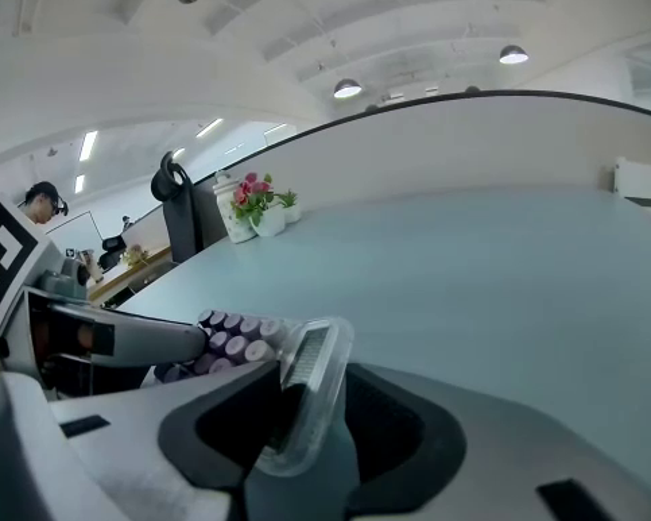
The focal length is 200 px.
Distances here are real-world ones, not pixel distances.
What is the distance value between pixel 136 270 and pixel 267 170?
0.896 m

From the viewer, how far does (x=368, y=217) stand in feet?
1.435

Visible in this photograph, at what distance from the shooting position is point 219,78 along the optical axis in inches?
89.04

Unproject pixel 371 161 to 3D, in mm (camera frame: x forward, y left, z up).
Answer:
(532, -130, 276)

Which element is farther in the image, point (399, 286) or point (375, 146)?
point (375, 146)

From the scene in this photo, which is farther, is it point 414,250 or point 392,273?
point 414,250

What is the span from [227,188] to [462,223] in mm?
515

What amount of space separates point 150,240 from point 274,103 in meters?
3.764

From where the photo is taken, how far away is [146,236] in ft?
3.888

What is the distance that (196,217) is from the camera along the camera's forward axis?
697 mm

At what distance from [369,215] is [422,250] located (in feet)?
0.686

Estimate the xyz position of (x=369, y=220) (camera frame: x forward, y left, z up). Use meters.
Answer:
(0.417, -0.093, 0.083)

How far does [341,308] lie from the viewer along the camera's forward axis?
204 mm

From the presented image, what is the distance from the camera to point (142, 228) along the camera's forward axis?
116.8 centimetres

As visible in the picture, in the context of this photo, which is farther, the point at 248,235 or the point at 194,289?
the point at 248,235

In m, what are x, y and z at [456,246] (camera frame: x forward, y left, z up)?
(0.249, -0.175, 0.019)

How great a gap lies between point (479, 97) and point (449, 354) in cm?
59.3

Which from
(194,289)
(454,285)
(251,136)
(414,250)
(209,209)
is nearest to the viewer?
(454,285)

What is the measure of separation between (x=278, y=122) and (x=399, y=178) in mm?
4288

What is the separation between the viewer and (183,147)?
461.8 centimetres

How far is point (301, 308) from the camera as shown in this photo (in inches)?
8.66

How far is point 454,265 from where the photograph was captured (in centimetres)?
21.5

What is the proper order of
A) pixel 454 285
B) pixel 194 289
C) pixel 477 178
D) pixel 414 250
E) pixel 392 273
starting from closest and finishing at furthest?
pixel 454 285, pixel 392 273, pixel 414 250, pixel 194 289, pixel 477 178
